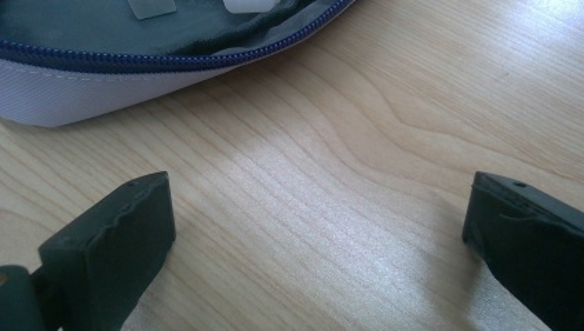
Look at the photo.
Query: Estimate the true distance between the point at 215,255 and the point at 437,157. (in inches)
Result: 3.3 inches
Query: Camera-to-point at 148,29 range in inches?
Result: 5.1 inches
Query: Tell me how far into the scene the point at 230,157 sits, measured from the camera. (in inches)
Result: 4.3 inches
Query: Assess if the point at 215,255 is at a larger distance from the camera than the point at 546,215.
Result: yes
